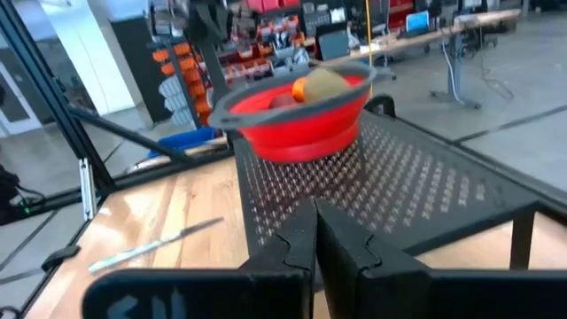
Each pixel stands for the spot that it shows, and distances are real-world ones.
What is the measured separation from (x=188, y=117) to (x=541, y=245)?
2793mm

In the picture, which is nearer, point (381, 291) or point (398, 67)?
point (381, 291)

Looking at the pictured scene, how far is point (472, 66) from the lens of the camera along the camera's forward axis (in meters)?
3.808

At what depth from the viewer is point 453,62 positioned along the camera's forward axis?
2.772 m

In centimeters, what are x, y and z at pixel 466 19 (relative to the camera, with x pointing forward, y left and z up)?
(249.5, -160.9, 124.6)

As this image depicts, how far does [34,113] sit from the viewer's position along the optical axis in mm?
4565

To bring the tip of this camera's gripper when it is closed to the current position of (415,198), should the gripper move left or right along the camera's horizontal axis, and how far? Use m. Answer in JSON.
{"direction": "right", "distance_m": 0.100}

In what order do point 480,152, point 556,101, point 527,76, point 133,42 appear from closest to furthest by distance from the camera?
point 480,152 → point 556,101 → point 527,76 → point 133,42

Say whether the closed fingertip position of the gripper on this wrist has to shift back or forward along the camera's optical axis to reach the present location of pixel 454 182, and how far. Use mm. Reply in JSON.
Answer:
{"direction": "forward", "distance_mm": 135}

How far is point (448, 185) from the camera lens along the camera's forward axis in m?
0.243

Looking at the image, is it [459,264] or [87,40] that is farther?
[87,40]

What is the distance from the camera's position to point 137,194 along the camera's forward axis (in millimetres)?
701

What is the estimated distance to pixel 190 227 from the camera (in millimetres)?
520

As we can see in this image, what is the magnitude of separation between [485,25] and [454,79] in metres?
0.524

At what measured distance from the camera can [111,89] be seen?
491.1 cm

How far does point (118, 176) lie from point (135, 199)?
0.154 metres

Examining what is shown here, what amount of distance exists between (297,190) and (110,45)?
5579mm

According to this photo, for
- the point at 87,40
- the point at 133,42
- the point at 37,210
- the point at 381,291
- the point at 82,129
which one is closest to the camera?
the point at 381,291

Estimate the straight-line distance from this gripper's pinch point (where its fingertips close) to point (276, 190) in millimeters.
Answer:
194

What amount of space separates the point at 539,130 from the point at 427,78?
1.977 metres

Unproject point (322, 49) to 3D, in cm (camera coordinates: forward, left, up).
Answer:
(225.8, -30.5, 88.6)

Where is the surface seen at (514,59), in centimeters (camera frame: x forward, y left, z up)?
(368.2, -300.0, 131.9)

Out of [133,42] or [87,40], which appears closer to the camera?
[133,42]

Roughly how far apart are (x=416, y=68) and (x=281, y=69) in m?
3.088

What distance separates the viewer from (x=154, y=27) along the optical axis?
449 millimetres

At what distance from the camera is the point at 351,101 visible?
289 mm

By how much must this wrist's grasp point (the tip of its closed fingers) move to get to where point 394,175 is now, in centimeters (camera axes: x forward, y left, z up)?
(16.6, -9.6, 0.4)
